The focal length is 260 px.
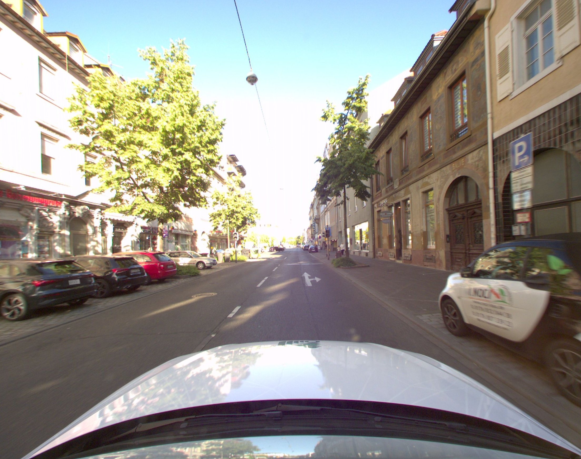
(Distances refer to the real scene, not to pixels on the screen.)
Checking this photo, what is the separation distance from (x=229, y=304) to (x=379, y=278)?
6.39 metres

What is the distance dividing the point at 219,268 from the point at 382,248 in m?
12.2

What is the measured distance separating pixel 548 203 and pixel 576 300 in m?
6.44

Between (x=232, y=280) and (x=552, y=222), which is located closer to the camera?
(x=552, y=222)

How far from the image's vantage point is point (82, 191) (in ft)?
49.3

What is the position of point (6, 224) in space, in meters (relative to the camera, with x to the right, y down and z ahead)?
(-12.94, -0.22, 12.00)

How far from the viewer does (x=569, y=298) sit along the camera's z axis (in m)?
2.28

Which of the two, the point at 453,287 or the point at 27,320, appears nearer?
the point at 453,287

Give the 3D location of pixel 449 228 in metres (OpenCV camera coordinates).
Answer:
(7.00, -0.05, 11.08)

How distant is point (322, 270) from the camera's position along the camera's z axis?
50.2ft

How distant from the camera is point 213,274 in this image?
1540 centimetres

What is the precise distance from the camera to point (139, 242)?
20724mm

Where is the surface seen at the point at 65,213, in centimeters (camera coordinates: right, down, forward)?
(-1208, -84, 1408)

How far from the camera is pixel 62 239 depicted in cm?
1397

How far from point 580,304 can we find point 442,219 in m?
10.1

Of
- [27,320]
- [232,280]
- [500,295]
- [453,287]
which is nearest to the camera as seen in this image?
[500,295]

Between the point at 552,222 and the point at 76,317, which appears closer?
the point at 76,317

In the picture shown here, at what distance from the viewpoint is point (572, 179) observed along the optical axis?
242 inches

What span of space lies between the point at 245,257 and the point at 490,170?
2396 centimetres

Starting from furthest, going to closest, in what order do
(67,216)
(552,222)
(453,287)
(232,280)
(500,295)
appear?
(67,216) → (232,280) → (552,222) → (453,287) → (500,295)

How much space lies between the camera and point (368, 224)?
22268mm

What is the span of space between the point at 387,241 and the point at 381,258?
192 cm

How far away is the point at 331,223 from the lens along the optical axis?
4739cm
